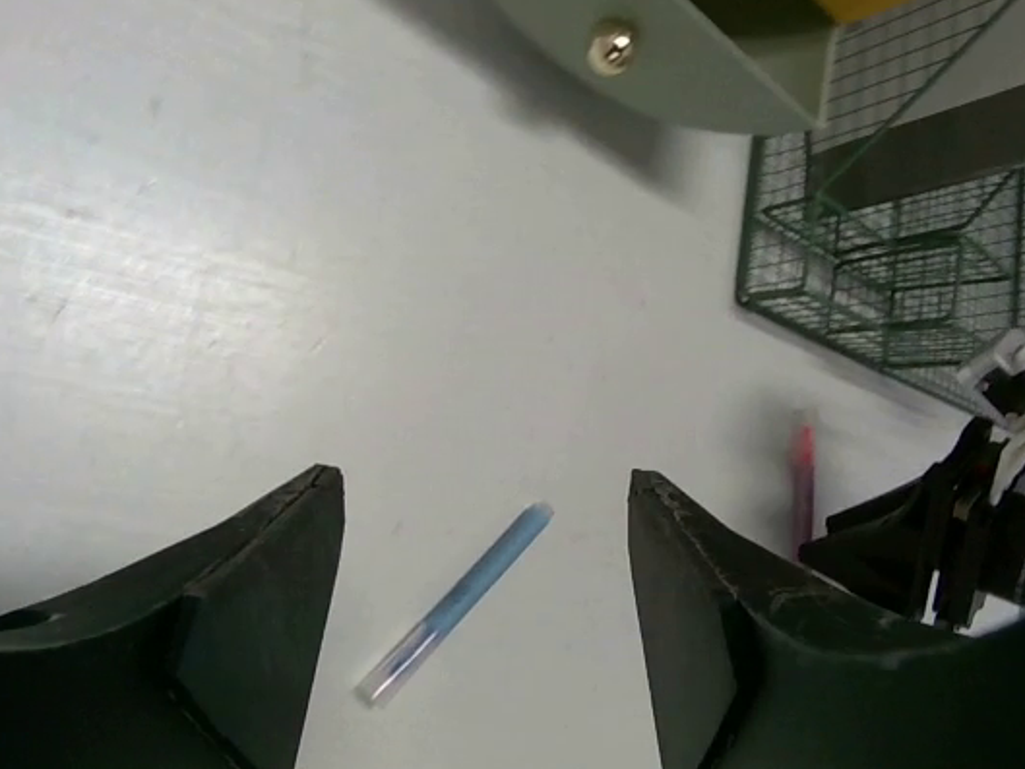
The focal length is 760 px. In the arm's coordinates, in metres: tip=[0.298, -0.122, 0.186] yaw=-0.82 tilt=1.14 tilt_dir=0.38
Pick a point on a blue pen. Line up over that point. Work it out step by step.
Blue pen: at (384, 680)
Spot straight below the gripper: (212, 486)
Error right in the picture ≈ 0.074 m
Error up in the picture ≈ -0.082 m
Picture right, in the arm's axes = (cos(yaw), sin(yaw)) = (cos(-0.82), sin(-0.82)) = (0.682, -0.731)
Picture up, in the arm's axes = (-sin(yaw), cos(yaw)) = (0.731, 0.682)
Move = error right × picture right + error up × picture up = 0.074 × (0.682, -0.731) + (-0.082) × (0.731, 0.682) = (-0.009, -0.110) m
New position = tip + move = (0.298, -0.122) + (-0.009, -0.110) = (0.289, -0.232) m
Distance to move = √((-0.009)² + (-0.110)²) = 0.110 m
Lined up already (within 0.02 m)? 0.110 ≥ 0.02, so no
